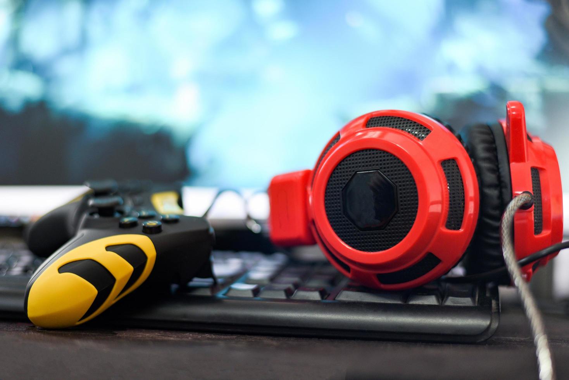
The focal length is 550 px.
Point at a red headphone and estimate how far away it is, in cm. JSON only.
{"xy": [421, 197], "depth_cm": 29.3}
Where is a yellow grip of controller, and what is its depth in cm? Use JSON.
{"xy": [79, 291], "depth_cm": 29.2}
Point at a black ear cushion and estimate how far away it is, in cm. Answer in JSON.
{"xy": [490, 193], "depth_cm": 30.5}
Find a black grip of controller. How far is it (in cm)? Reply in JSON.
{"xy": [51, 235], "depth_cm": 40.9}
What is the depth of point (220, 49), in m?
0.556
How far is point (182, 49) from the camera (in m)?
0.566
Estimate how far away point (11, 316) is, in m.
0.321
